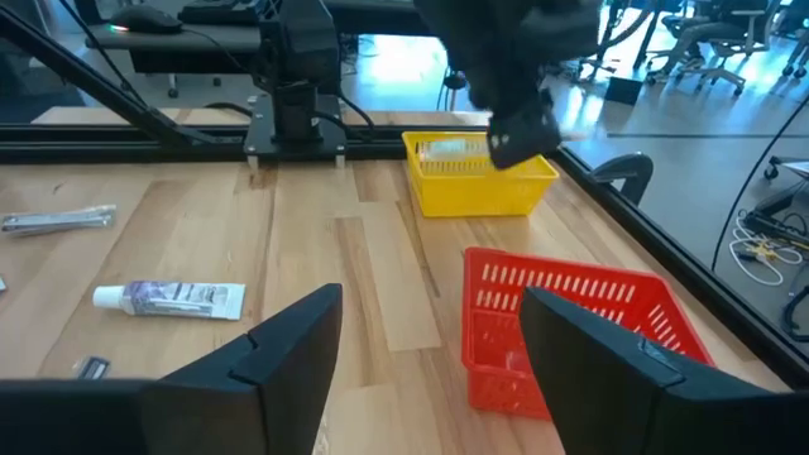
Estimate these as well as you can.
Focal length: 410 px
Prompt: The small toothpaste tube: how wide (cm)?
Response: 2.6

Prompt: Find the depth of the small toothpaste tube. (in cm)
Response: 30.3

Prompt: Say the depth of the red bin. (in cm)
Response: 32.0

